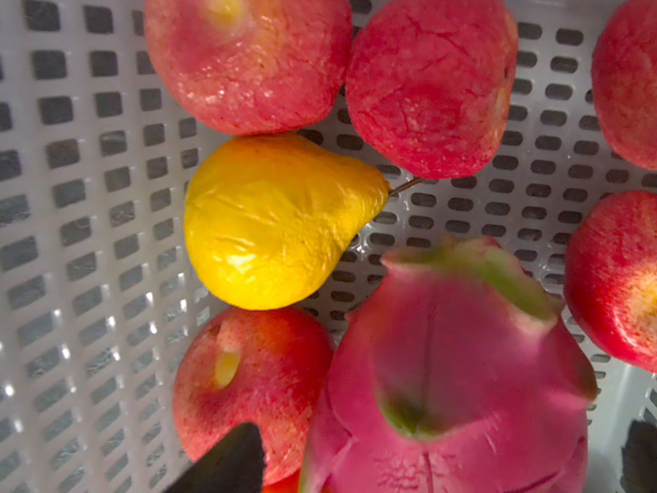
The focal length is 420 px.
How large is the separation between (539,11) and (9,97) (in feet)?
0.500

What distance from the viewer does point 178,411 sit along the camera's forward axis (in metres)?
0.172

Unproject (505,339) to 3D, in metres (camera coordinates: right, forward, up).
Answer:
(0.048, 0.110, -0.024)

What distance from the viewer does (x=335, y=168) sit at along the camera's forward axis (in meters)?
0.144

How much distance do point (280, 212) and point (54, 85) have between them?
0.060 metres

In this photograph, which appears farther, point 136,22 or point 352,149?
point 352,149

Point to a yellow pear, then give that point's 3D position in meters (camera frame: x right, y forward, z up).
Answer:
[270,221], at (-0.015, 0.131, 0.007)

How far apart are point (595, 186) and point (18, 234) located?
0.605 feet

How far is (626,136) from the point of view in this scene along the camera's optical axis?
0.354 feet

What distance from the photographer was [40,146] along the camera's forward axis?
126 millimetres

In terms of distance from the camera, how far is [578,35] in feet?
0.436

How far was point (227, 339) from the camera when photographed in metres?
0.174

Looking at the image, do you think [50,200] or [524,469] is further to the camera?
[50,200]

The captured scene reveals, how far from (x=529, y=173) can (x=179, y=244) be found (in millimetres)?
136

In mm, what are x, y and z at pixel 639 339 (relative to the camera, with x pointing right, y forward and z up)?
(97, 116, -28)

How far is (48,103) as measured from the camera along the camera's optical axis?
124mm

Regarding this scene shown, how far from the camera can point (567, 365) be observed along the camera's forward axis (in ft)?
0.367

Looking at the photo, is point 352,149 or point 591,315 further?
point 352,149
